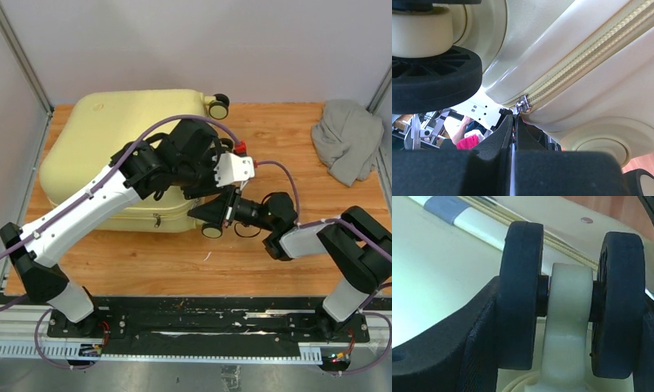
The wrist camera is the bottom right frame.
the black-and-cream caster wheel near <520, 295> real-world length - 5cm
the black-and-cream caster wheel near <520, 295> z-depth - 11cm
